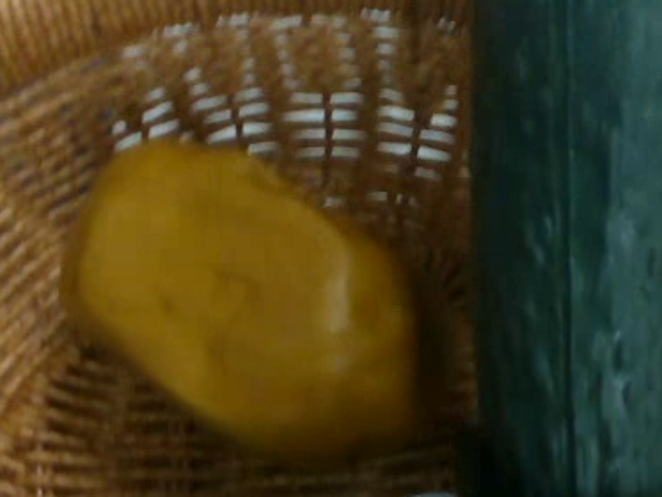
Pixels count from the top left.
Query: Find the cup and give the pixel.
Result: not in frame
